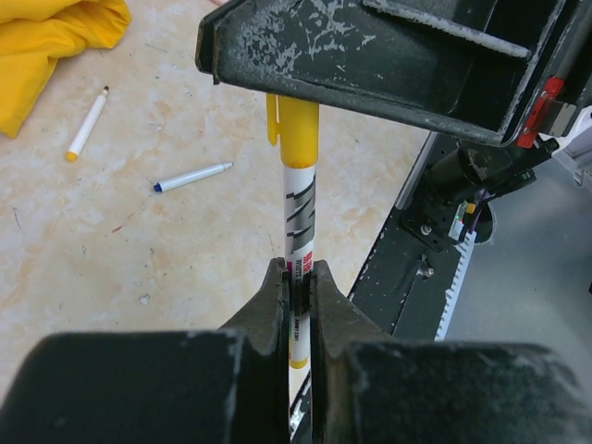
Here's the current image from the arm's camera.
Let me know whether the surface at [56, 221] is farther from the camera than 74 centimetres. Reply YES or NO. NO
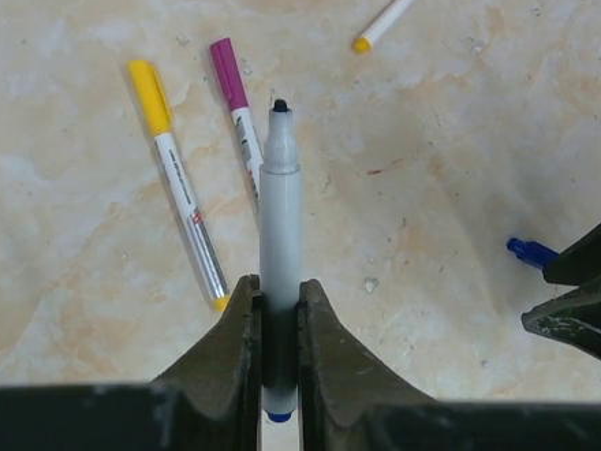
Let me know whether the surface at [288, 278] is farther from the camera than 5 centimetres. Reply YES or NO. YES
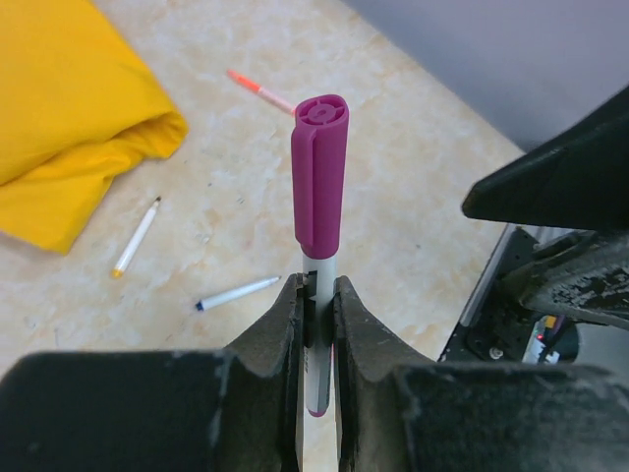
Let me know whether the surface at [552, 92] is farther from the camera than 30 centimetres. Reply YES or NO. YES
